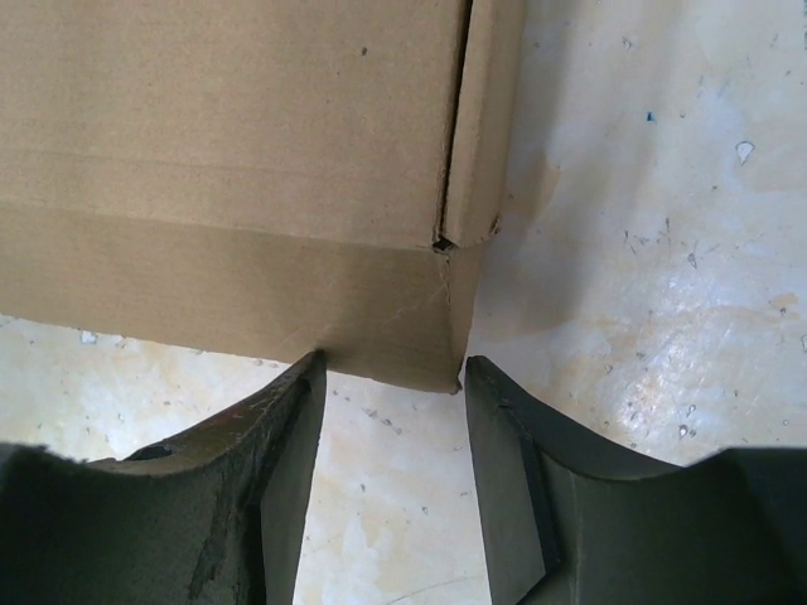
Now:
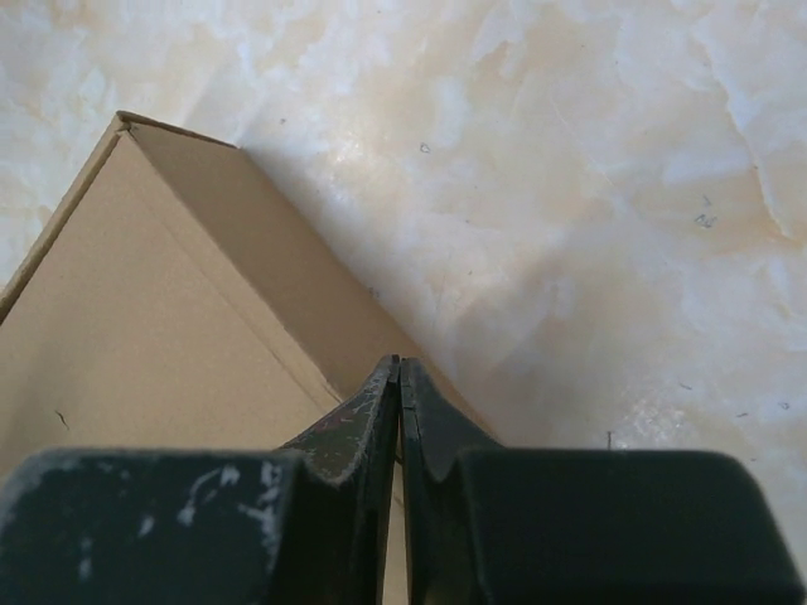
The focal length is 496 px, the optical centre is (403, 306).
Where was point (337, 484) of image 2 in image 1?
on the gripper
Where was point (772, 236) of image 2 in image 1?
out of view
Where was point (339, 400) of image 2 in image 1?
moved
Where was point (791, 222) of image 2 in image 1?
out of view
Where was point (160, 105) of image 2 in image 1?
out of view
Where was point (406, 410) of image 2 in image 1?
on the gripper
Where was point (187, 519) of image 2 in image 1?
on the gripper
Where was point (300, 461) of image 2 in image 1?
on the gripper
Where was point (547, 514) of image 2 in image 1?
on the gripper
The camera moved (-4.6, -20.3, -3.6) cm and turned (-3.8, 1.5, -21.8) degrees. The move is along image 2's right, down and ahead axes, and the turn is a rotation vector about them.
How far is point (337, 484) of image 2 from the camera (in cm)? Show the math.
Match in image 1: it moves with the camera, so can't triangulate
Estimated depth ≈ 4.3 cm
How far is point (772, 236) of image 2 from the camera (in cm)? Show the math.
Match in image 1: out of view, so can't triangulate
Estimated depth ≈ 15.6 cm
